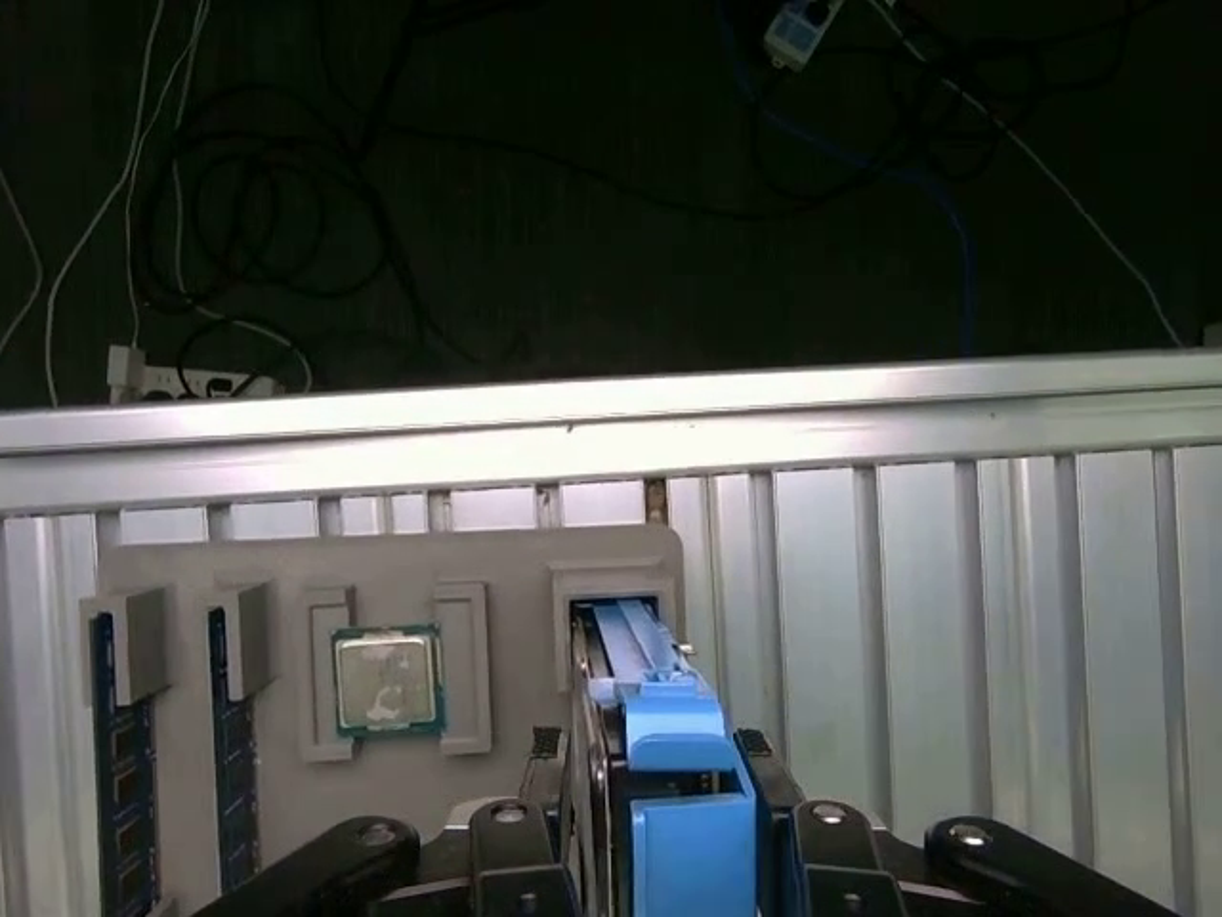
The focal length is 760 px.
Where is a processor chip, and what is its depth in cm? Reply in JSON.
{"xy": [386, 681], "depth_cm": 25.5}
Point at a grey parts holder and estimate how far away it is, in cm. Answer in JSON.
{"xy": [270, 575], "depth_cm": 26.4}
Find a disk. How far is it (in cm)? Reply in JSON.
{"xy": [673, 755], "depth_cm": 12.5}
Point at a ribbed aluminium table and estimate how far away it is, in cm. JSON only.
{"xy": [955, 575], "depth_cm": 28.8}
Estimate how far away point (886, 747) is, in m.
0.29
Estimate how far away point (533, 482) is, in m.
0.28
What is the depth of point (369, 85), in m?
1.09
